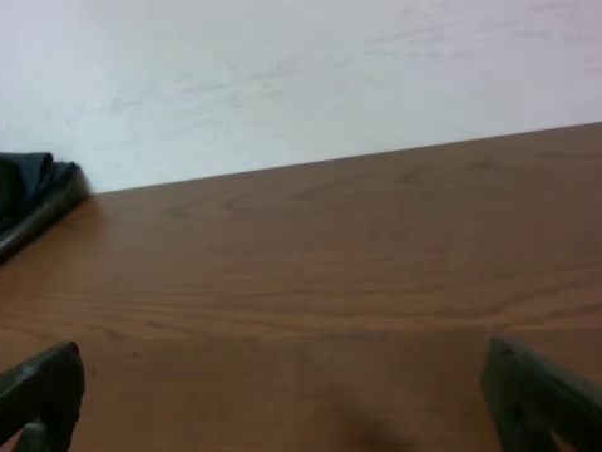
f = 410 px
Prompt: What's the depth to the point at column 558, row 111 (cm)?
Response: approx. 52.7 cm

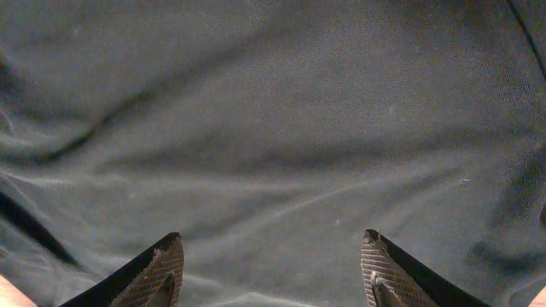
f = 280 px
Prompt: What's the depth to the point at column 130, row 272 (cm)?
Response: approx. 6.7 cm

